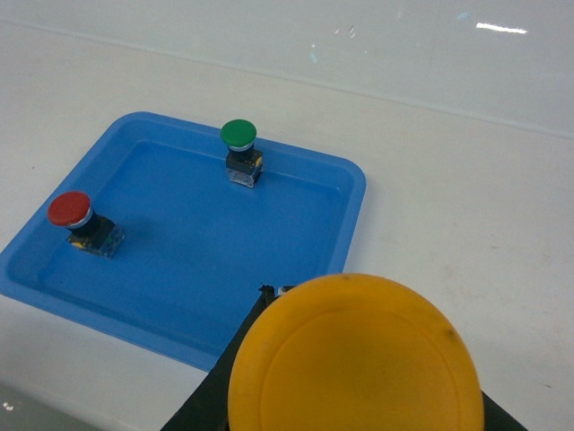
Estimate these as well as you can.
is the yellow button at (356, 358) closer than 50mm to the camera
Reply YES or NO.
NO
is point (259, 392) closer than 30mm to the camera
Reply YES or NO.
NO
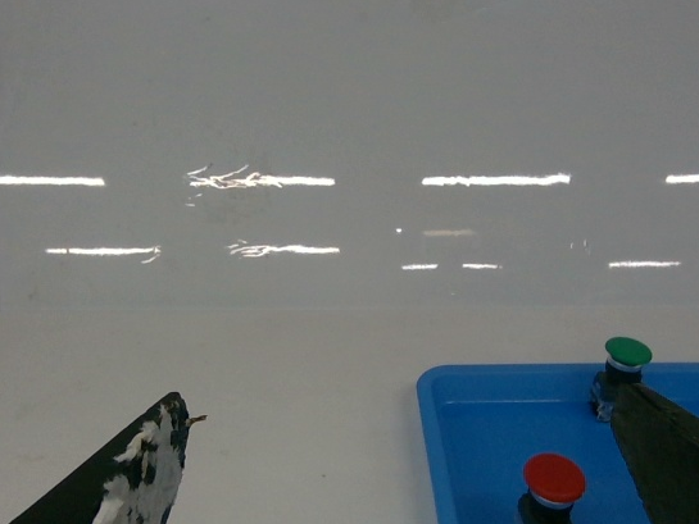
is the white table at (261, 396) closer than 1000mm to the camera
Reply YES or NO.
YES
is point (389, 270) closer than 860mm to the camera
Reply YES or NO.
YES
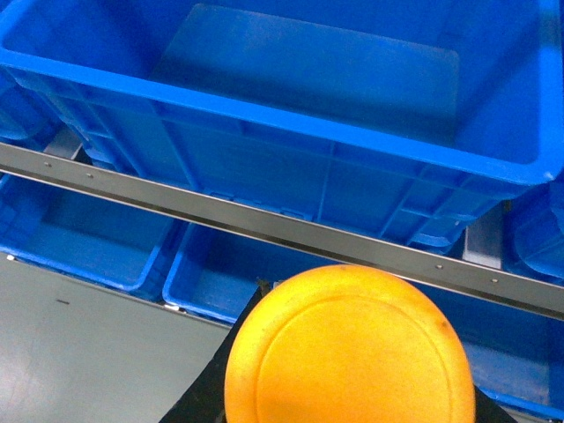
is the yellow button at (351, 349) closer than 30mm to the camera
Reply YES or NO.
NO
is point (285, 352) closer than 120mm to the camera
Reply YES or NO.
YES
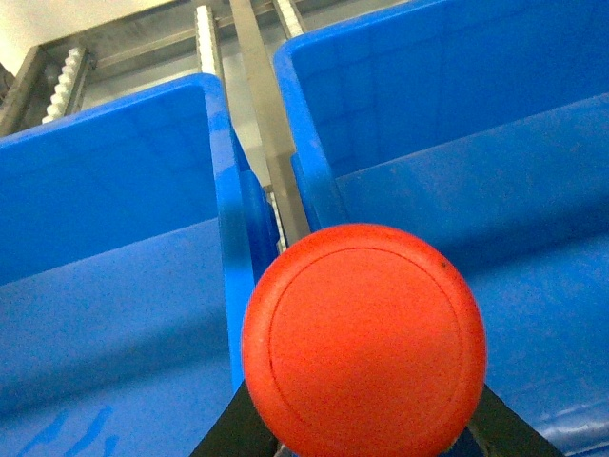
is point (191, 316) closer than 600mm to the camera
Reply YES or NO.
YES
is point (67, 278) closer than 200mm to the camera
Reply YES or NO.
NO
